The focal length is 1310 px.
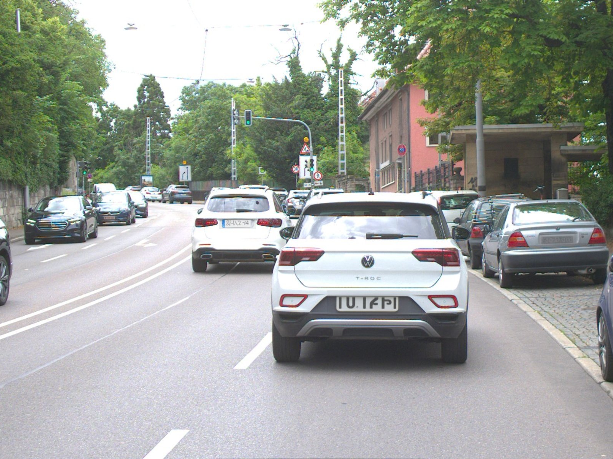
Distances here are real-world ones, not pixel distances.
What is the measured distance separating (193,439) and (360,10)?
26009 mm

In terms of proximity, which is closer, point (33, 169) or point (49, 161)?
point (33, 169)

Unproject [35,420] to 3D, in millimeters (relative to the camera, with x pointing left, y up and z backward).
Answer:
(1860, -1305, -9020)

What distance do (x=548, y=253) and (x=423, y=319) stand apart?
32.6 feet

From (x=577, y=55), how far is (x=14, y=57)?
21.2 meters

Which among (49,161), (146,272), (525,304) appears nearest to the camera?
(525,304)

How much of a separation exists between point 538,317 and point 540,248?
4025 mm

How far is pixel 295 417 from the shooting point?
9.14 m

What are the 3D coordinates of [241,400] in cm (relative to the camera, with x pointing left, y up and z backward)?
(49, -128, -986)

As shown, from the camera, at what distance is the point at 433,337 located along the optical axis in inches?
421

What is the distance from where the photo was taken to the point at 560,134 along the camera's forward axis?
45.4m

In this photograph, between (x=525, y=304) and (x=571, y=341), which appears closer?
(x=571, y=341)

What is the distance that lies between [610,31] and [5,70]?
23190 mm

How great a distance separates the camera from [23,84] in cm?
4639

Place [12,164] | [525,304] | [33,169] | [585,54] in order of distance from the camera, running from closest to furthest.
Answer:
1. [525,304]
2. [585,54]
3. [12,164]
4. [33,169]

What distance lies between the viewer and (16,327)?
15441mm

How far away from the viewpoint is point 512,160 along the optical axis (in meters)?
47.8

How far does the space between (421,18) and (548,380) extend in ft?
76.8

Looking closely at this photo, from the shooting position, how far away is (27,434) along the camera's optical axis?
8476 mm

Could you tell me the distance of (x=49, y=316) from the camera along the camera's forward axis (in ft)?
55.4

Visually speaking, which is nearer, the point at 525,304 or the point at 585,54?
the point at 525,304

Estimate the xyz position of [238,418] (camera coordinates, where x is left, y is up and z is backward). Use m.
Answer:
(0.47, -1.32, -9.20)

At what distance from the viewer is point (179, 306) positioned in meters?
18.1
